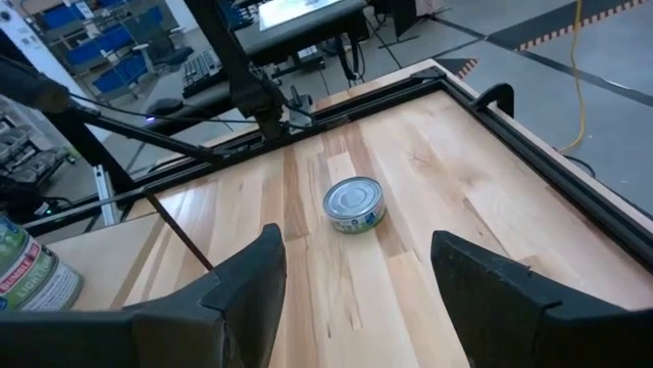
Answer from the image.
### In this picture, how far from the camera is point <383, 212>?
46.3 cm

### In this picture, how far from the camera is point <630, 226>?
32.3 cm

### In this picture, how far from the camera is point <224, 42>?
57.5 cm

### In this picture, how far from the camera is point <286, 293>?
41.8 cm

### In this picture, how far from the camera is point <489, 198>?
42.8 cm

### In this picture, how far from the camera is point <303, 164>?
64.3 cm

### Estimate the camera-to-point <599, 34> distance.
235.0 cm

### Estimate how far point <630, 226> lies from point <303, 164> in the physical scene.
47.9 cm

